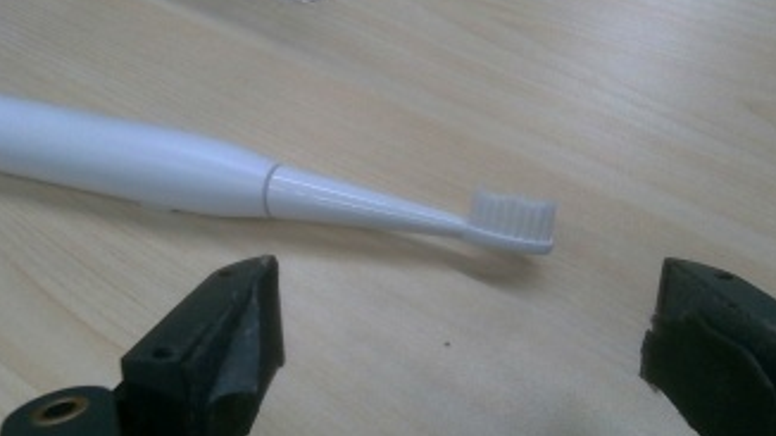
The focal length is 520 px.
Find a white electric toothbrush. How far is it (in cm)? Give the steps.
Pixel: (165, 167)
Edge pixels: (223, 214), (236, 146)
Size in the image = √((236 − 223)² + (214 − 146)²) = 69 px
Physical size ≈ 2.1 cm
Depth = focal length × physical size ÷ size in the image = 520 × 2.1 ÷ 69 = 15.8 cm
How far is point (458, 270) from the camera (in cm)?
15.2
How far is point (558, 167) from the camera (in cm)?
16.9
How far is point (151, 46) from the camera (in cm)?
21.6
